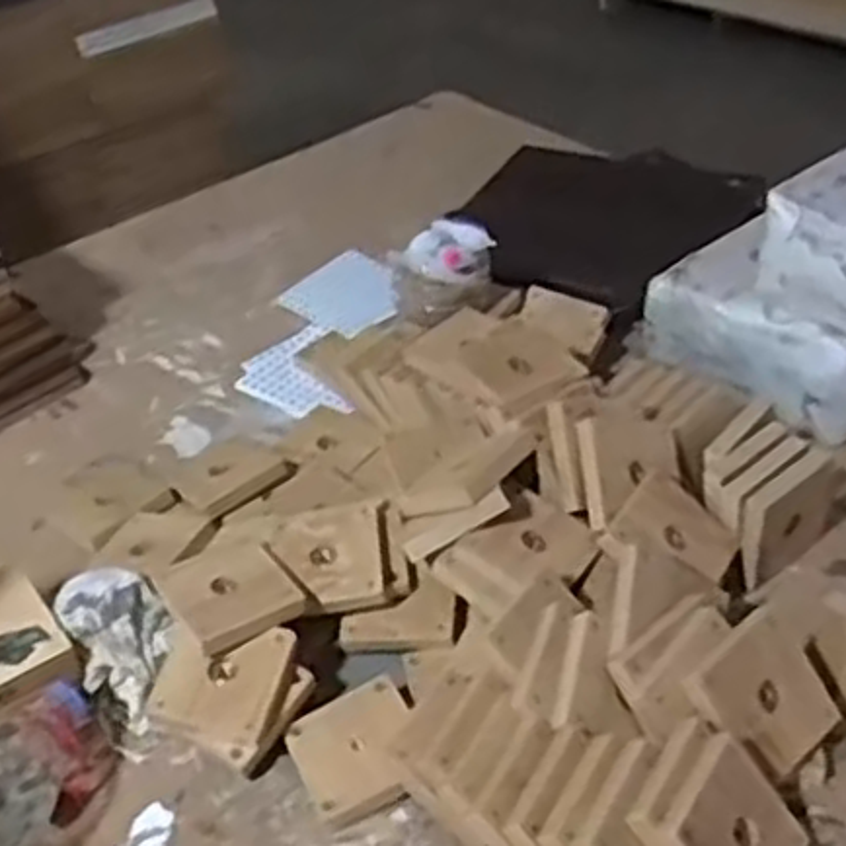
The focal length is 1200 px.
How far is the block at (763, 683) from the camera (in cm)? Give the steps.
Opposite edges: (718, 646), (821, 743)
Physical size ≈ 8.7 cm
Size in pixels = √((821 - 718)² + (743 - 646)²) = 141 px
Depth = focal length × physical size / size in pixels = 1200 × 8.7 / 141 = 74.0 cm
